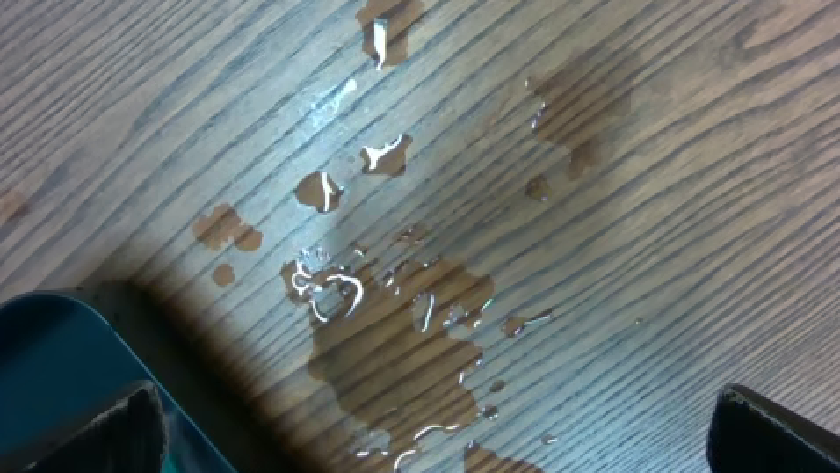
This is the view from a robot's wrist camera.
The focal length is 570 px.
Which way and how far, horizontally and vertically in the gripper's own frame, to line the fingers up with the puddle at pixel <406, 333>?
0.5 inches to the left, 2.9 inches down
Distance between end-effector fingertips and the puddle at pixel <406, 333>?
5.5 inches
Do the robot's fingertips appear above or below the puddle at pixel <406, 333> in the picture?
below
